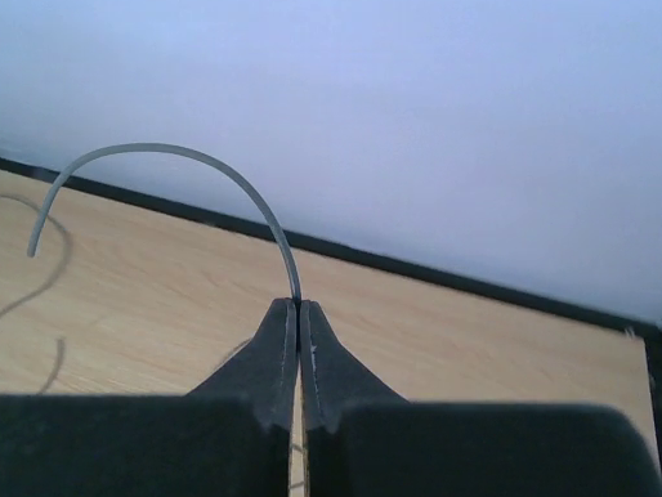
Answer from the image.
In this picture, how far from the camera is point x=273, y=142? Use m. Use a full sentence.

In this image, the depth of point x=273, y=142 is roughly 0.562 metres.

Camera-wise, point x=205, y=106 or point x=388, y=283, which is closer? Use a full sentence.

From the camera's viewpoint, the closer of point x=205, y=106 and point x=388, y=283 is point x=205, y=106.

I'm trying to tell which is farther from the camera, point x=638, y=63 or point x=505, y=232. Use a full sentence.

In terms of distance to the camera, between point x=638, y=63 and point x=505, y=232 the larger belongs to point x=505, y=232.

